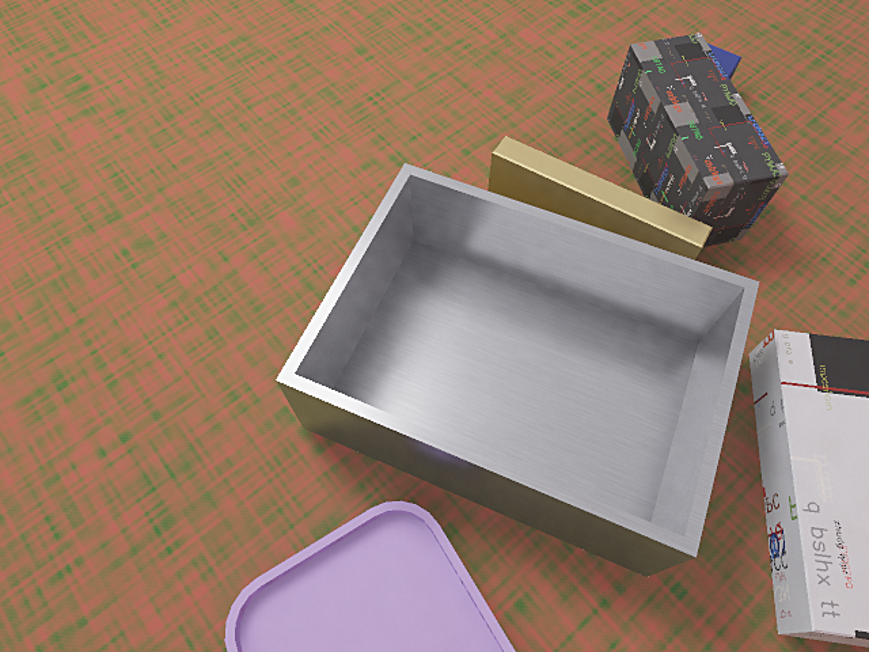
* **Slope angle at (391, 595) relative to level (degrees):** 0
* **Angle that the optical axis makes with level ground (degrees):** 62
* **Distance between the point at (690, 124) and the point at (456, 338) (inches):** 6.6
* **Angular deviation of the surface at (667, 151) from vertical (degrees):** 0
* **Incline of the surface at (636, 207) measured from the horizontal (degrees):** 1
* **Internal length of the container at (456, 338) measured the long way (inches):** 6.5
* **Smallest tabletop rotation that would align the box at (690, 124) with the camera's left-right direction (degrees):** 77
